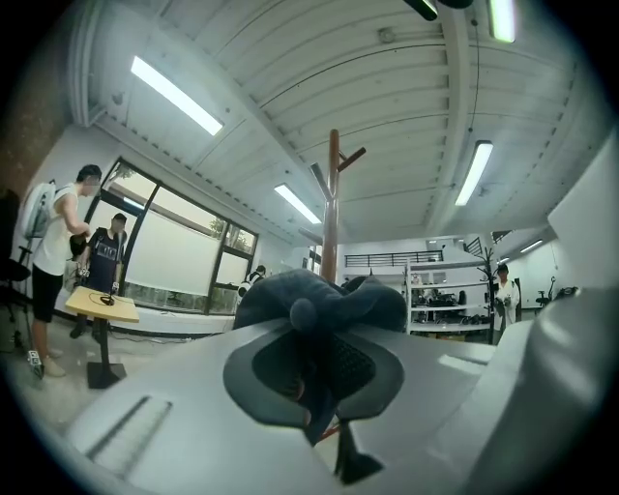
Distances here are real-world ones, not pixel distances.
Input: distance between pixel (259, 136) and pixel (305, 242)? Reply in plain English.
Output: approx 3.28 m
Input: Next, the distance between pixel (207, 256) and pixel (311, 252). Reply in plain English.
Output: 3.87 m
Input: Along the viewing direction, how far away is pixel (381, 191)? Reply in plain English.
Output: The depth is 2.17 m.
Input: Identify whichever of pixel (259, 136) and pixel (311, 252) lies farther from the camera. Reply in plain English.
Output: That would be pixel (311, 252).
Input: Tell me the distance between the camera and pixel (305, 242). Reply in plain English.
Output: Around 4.48 m.
